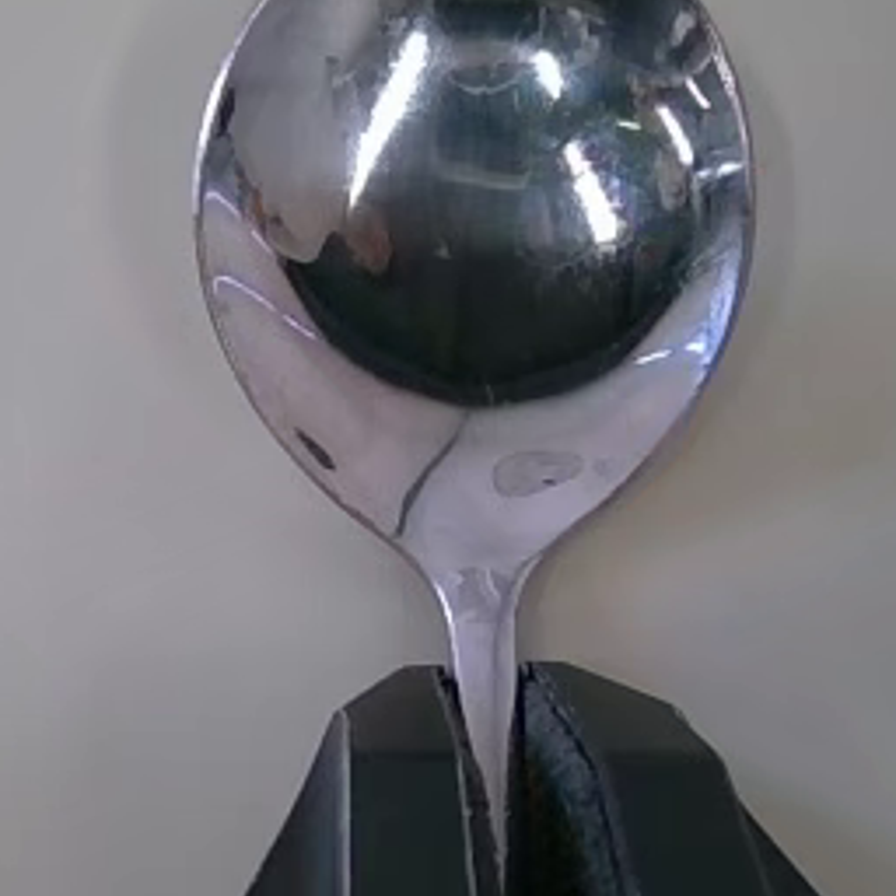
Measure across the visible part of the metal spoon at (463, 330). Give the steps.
Actual span ≈ 4.0 cm
Edges: (195, 203), (669, 428)
Apparent span = √((669 − 195)² + (428 − 203)²) = 525 px
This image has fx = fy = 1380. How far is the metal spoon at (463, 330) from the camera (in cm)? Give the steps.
Depth = focal length × actual span ÷ apparent span = 1380 × 4.0 ÷ 525 = 10.5 cm
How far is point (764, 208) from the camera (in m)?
0.114
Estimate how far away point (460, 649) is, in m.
0.098
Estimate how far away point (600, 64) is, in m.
0.105
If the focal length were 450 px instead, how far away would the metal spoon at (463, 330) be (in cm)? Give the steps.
Depth = focal length × actual span ÷ apparent span = 450 × 4.0 ÷ 525 = 3.4 cm
